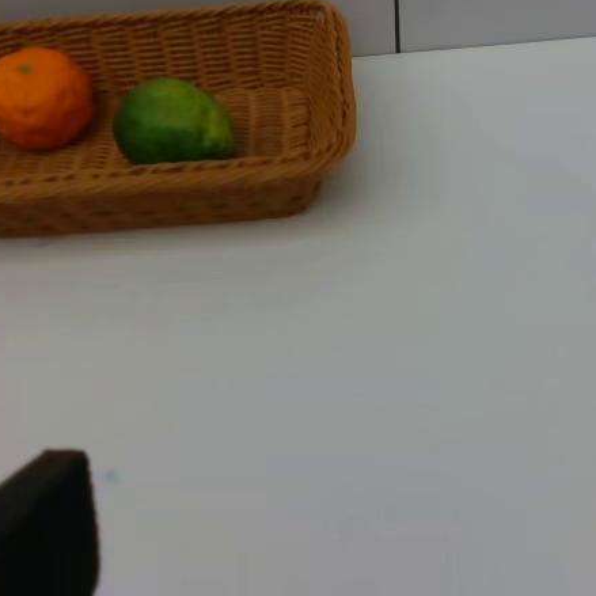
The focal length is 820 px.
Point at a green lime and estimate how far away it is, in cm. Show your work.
Position in the image: (170, 120)
Edges: (114, 123), (229, 116)
Size in pixels = sqrt((229 - 114)^2 + (123 - 116)^2) = 115 px
Real size: about 7.7 cm
Depth = focal length * real size / size in pixels = 820 * 7.7 / 115 = 54.9 cm
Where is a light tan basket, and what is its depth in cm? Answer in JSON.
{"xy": [325, 94], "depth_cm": 60.0}
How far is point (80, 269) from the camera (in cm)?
54.3
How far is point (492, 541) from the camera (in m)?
0.401
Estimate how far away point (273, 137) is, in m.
0.629
